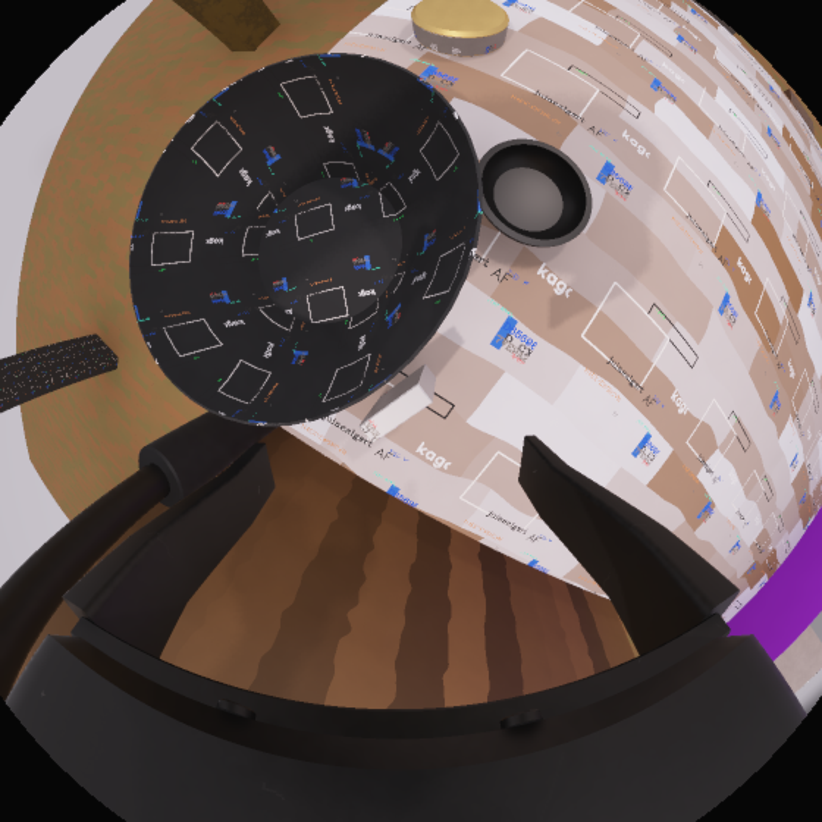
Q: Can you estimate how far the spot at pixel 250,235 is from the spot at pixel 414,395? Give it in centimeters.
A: 19
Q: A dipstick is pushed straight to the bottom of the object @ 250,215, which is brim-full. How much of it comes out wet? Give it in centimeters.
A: 10
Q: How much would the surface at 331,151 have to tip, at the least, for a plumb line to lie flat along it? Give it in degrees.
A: 32
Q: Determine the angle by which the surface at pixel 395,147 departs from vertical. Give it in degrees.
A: 28
